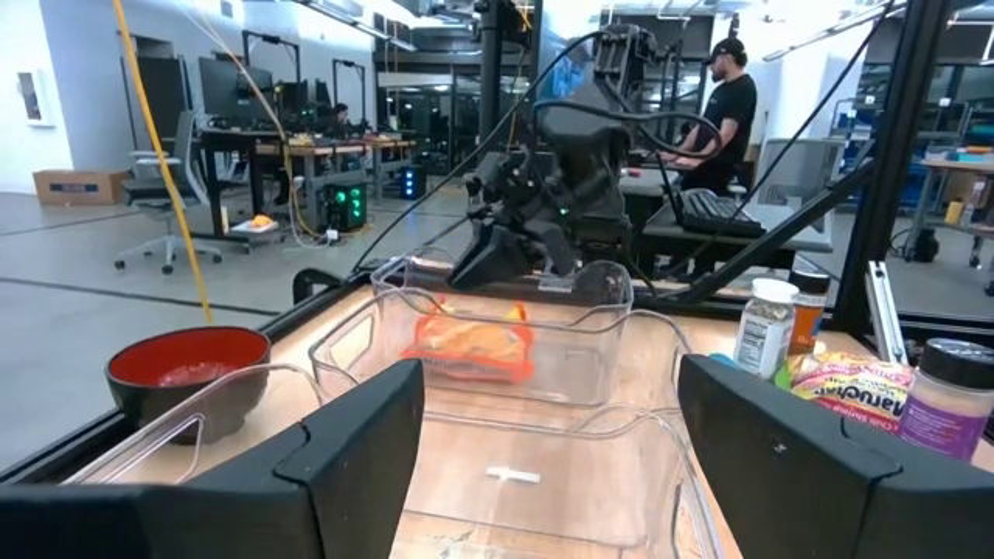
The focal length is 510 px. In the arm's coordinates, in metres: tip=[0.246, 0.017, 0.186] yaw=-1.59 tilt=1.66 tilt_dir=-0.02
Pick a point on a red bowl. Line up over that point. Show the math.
Red bowl: at (166, 365)
Going straight down, the gripper lands: below the picture
Gap right in the picture ~ -0.285 m
Gap up in the picture ~ 0.288 m
Picture right, in the arm's axes = (cos(yaw), sin(yaw)) = (cos(-1.59), sin(-1.59)) = (-0.019, -1.000)
Picture up, in the arm's axes = (-sin(yaw), cos(yaw)) = (1.000, -0.019)
Move = gap right * picture right + gap up * picture up = -0.285 * (-0.019, -1.000) + 0.288 * (1.000, -0.019) = (0.293, 0.280) m
Target = tip + move = (0.246, 0.017) + (0.293, 0.280) = (0.539, 0.297) m
Distance to move = sqrt(0.293**2 + 0.280**2) = 0.405 m
Lined up before the move (within 0.02 m)? 0.405 >= 0.02, so no
